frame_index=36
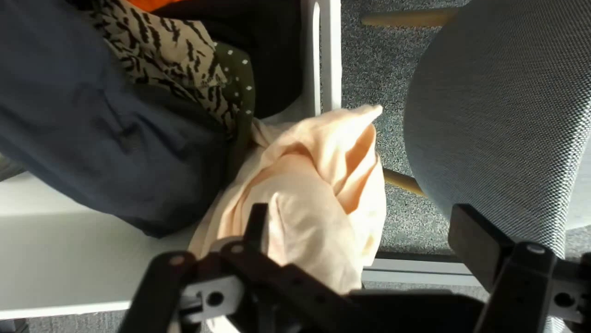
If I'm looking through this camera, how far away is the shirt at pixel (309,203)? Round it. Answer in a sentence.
Measured from the camera, the shirt at pixel (309,203) is 19 cm away.
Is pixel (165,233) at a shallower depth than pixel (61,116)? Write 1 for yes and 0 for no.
0
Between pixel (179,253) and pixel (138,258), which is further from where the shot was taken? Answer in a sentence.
Of pixel (138,258) and pixel (179,253), the more remote from the camera is pixel (138,258).
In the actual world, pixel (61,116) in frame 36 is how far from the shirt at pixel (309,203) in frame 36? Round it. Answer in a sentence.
Going straight from pixel (61,116) in frame 36 to the shirt at pixel (309,203) in frame 36 covers 15 cm.
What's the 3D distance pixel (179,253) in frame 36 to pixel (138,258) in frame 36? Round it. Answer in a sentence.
distance from pixel (179,253) in frame 36 to pixel (138,258) in frame 36 is roughly 21 cm
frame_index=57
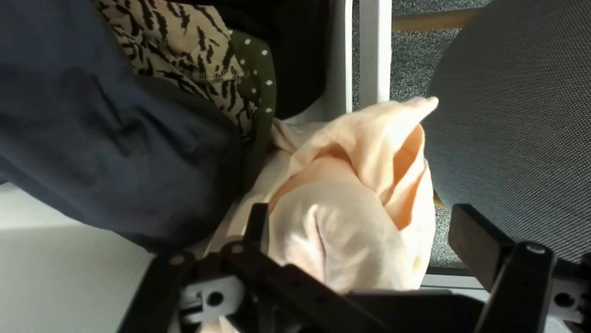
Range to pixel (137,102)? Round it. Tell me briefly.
The camera sees pixel (137,102) at a depth of 17 cm.
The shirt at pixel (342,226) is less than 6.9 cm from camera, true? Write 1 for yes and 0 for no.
0
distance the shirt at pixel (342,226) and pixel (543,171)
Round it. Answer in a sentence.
The Euclidean distance from the shirt at pixel (342,226) to pixel (543,171) measures 24 cm.
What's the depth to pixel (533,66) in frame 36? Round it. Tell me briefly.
The depth of pixel (533,66) in frame 36 is 29 cm.
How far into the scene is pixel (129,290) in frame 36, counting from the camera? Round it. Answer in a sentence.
Pixel (129,290) in frame 36 lies at roughly 26 cm from the camera.
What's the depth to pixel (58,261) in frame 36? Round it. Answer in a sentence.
Pixel (58,261) in frame 36 appears at a camera distance of 30 cm.
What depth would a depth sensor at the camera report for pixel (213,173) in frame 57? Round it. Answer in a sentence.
From the look of it, pixel (213,173) in frame 57 is 22 cm from the camera.
